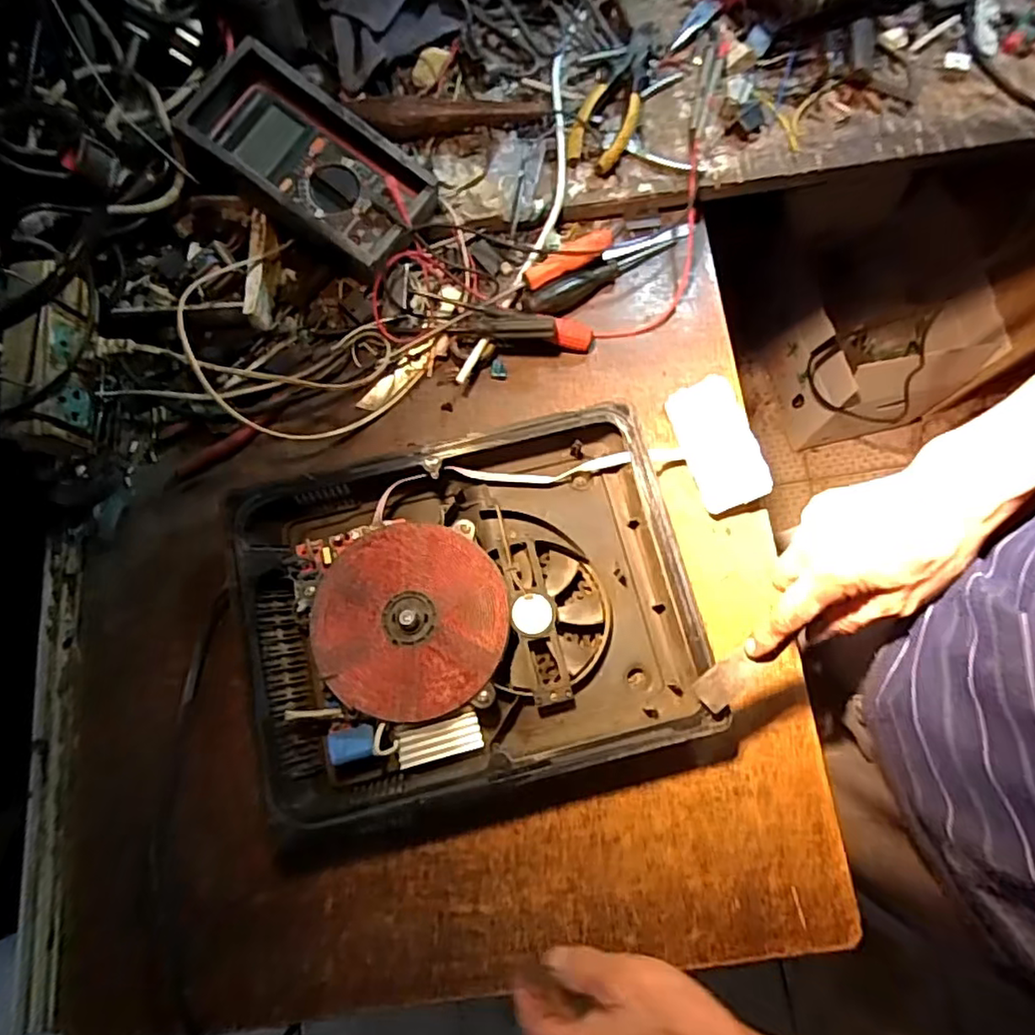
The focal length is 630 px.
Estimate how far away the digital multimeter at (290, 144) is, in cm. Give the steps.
Opposite edges: (200, 85), (406, 242)
Physical size across the view ≈ 23.0 cm
Size in pixels = sqrt((406 - 200)^2 + (242 - 85)^2) = 259 px
Distance = focal length * physical size / size in pixels = 630 * 23.0 / 259 = 55.9 cm
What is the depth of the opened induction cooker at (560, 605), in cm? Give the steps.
Opposite edges: (251, 681), (688, 577)
Physical size across the view ≈ 35.0 cm
Size in pixels = sqrt((688 - 251)^2 + (681 - 577)^2) = 449 px
Distance = focal length * physical size / size in pixels = 630 * 35.0 / 449 = 49.1 cm
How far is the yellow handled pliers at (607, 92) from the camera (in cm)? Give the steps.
Opposite edges: (641, 33), (571, 165)
Physical size across the view ≈ 14.1 cm
Size in pixels = sqrt((641 - 571)^2 + (165 - 33)^2) = 149 px
Distance = focal length * physical size / size in pixels = 630 * 14.1 / 149 = 59.6 cm
